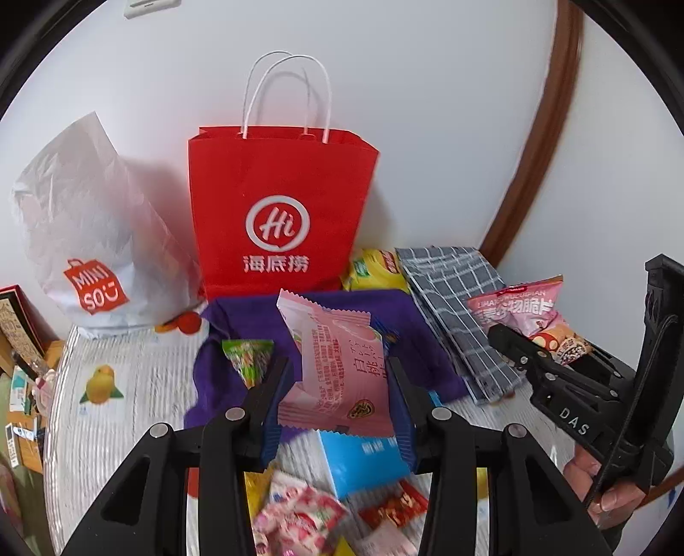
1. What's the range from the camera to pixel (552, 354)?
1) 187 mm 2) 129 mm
2) 129 mm
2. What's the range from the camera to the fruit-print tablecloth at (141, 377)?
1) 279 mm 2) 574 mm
1) 279 mm
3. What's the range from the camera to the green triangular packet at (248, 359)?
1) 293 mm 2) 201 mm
1) 293 mm
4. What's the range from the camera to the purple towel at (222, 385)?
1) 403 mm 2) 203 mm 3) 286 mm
3) 286 mm
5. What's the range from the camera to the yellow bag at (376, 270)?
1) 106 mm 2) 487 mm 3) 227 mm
2) 487 mm
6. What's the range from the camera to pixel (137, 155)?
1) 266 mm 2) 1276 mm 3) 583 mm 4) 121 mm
1) 266 mm
